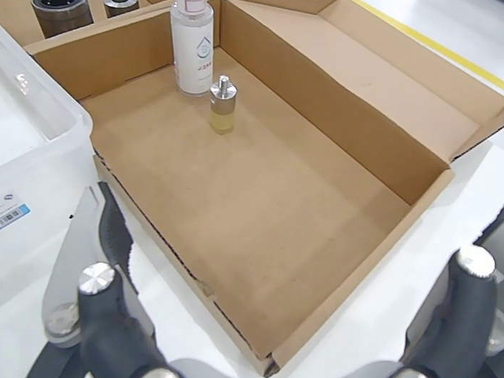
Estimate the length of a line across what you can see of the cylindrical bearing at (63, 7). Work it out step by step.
Actual size ~ 4.9 cm
Edges: (37, 16), (87, 0)
Apparent size = sqrt((87 - 37)**2 + (16 - 0)**2) = 52 px
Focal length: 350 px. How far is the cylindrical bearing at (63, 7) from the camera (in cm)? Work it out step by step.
Depth = focal length * actual size / apparent size = 350 * 4.9 / 52 = 33.0 cm
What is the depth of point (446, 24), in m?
2.045
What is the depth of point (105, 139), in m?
0.336
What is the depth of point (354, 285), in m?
0.236
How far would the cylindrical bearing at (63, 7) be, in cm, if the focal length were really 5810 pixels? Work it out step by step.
Depth = focal length * actual size / apparent size = 5810 * 4.9 / 52 = 547.5 cm
